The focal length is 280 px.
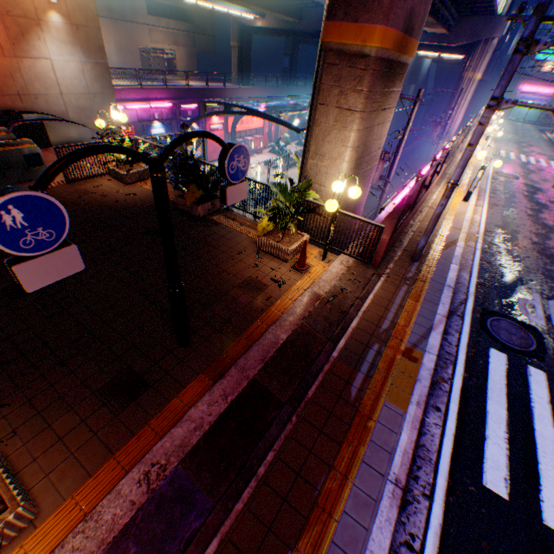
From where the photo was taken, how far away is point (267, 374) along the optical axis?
4.71 m

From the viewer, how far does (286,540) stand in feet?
10.7

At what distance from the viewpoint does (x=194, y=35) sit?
44.8 m

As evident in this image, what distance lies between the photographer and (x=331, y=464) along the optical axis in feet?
12.9

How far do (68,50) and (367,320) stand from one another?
20.2m

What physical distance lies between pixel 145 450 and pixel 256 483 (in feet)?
5.01

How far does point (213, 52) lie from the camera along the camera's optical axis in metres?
48.9

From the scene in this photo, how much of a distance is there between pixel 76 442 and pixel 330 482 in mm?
3415

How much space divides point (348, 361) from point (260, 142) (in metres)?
36.4

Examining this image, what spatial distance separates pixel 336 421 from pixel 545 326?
21.5 ft

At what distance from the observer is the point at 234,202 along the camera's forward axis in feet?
14.3

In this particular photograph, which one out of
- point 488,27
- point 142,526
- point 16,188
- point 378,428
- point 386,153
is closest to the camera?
point 16,188

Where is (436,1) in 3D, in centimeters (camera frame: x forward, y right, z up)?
(2009, 1159, 2000)

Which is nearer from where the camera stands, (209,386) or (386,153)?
(209,386)

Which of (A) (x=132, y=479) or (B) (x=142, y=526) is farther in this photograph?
(A) (x=132, y=479)

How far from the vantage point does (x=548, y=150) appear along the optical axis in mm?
28938

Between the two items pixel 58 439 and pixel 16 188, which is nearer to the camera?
pixel 16 188

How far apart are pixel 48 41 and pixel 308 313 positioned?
19.2 metres

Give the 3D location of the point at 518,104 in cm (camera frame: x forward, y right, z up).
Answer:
(568, 496, 354)

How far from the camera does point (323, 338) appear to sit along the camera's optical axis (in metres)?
5.58

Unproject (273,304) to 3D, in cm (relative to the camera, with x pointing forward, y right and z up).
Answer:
(607, -9, -60)

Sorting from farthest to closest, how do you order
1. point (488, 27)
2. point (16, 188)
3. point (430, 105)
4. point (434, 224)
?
point (430, 105) → point (488, 27) → point (434, 224) → point (16, 188)

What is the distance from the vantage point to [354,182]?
26.8ft
